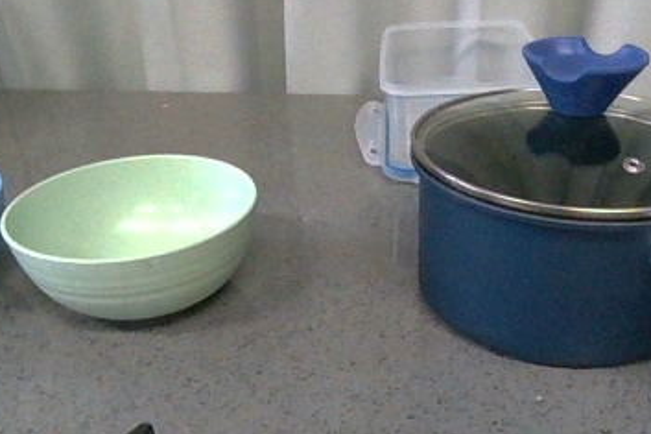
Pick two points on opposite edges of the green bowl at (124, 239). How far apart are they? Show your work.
Actual span ~ 12.4 cm
Edges: (4, 237), (248, 237)
Span in pixels = 248 - 4 = 244 px
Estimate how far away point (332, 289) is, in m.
0.429
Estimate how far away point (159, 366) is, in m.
0.366
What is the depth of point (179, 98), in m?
0.735
